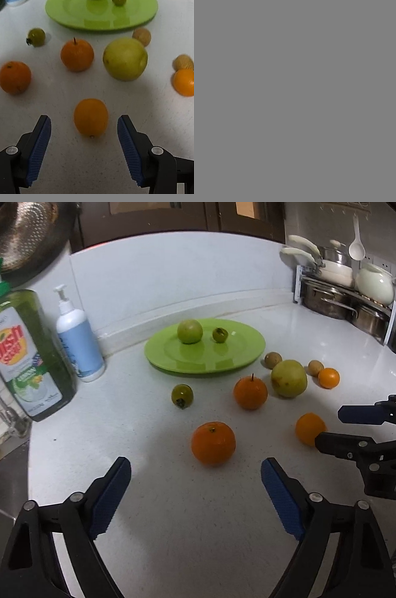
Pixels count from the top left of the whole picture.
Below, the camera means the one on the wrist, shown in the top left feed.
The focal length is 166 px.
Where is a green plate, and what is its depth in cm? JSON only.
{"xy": [138, 15], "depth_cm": 26.6}
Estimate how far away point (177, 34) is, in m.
0.25
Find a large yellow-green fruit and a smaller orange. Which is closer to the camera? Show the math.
Large yellow-green fruit: at (125, 59), depth ≈ 16.9 cm
Smaller orange: at (91, 117), depth ≈ 14.4 cm
Compare the depths: 14.4 < 16.9
Closer: smaller orange
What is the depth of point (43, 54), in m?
0.24
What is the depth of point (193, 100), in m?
0.17
